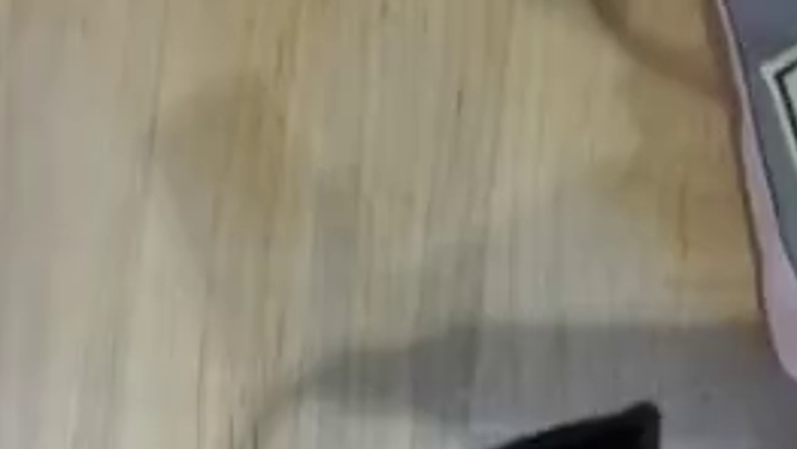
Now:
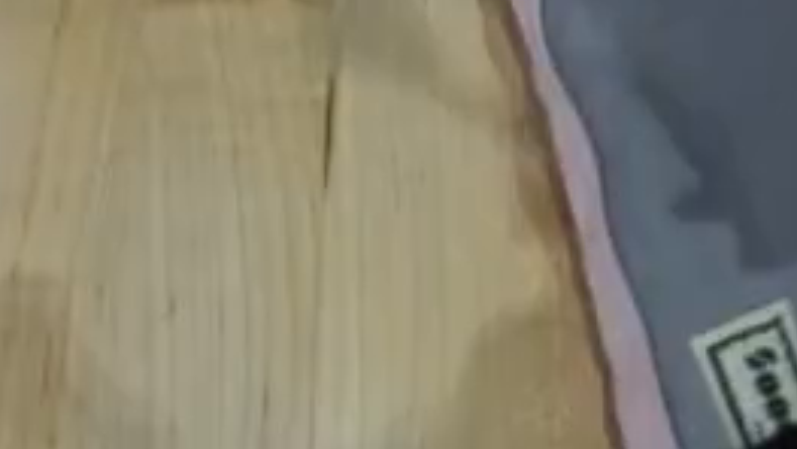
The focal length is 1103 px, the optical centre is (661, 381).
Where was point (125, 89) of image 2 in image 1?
out of view
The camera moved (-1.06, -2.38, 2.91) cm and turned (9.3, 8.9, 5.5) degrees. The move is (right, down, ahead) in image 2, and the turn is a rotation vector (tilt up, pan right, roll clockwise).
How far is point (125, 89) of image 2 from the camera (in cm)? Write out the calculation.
Same point in image 1: out of view, so can't triangulate
Depth by eye ≈ 27.1 cm
